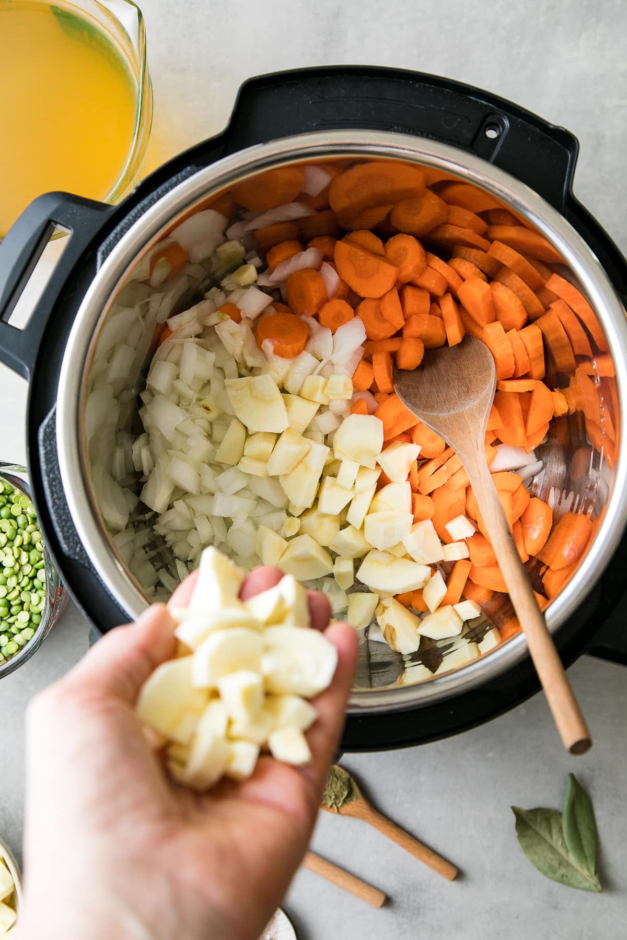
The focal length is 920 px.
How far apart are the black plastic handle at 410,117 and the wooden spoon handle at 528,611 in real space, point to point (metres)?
Estimated: 0.22 metres.
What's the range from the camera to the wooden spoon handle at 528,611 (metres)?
The depth is 0.35 metres.
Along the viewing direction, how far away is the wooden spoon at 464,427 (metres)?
Roughly 0.46 metres from the viewpoint.
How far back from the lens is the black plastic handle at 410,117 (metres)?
Somewhere near 0.40 metres.
